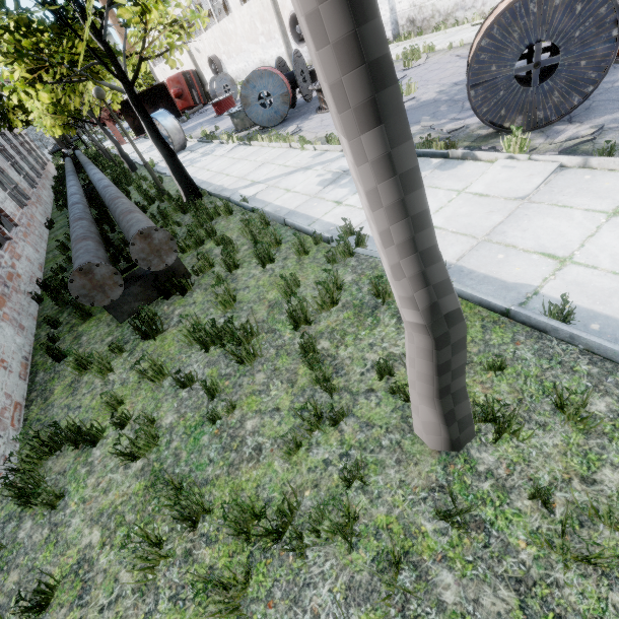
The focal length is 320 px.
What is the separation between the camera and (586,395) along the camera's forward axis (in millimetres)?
2631

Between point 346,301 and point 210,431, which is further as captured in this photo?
point 346,301

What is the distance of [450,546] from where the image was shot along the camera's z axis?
2.26m

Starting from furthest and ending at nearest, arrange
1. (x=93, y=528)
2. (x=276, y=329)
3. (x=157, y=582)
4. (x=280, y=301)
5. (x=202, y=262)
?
(x=202, y=262)
(x=280, y=301)
(x=276, y=329)
(x=93, y=528)
(x=157, y=582)

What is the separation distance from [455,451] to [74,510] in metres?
3.91

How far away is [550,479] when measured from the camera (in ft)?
7.65

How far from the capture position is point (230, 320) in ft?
15.0

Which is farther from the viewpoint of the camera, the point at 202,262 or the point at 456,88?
the point at 456,88

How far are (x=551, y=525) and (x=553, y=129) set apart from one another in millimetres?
6497

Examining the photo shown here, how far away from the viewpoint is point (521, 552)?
2122 millimetres

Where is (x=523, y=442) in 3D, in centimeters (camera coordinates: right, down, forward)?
(164, 102, 252)

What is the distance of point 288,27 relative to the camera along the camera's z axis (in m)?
23.9

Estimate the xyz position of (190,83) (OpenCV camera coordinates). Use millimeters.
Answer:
(-11529, -21834, 30973)

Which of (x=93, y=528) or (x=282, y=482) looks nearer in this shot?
(x=282, y=482)

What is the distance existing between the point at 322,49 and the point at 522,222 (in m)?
4.33

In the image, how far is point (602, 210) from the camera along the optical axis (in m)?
3.99

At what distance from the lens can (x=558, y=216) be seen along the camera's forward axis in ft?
13.7

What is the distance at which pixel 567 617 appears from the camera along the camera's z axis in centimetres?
188

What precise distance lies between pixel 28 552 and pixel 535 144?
8891mm

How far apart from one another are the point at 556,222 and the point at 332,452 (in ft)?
12.9

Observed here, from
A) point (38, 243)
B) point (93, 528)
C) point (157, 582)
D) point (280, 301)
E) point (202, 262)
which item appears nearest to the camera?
point (157, 582)

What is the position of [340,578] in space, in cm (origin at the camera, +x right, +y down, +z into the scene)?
(22, 191, 233)

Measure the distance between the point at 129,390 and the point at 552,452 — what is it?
4.87m
